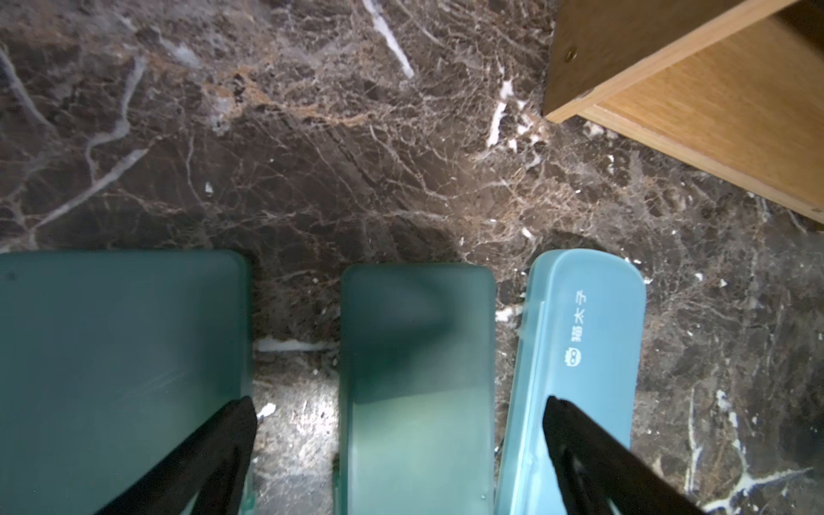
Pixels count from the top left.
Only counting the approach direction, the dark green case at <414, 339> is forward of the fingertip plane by 3.0 centimetres.
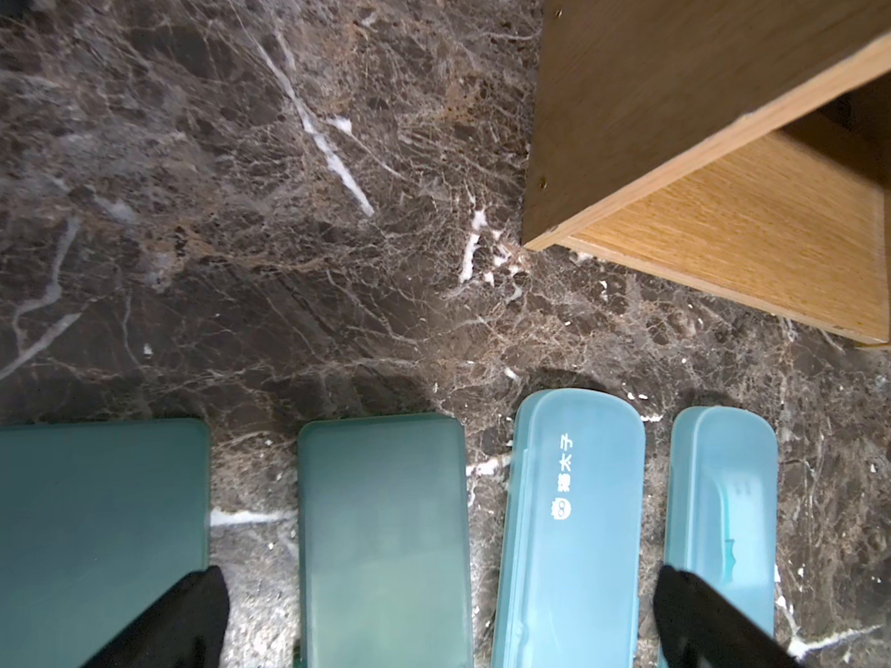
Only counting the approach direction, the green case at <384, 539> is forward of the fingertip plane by 5.7 centimetres.
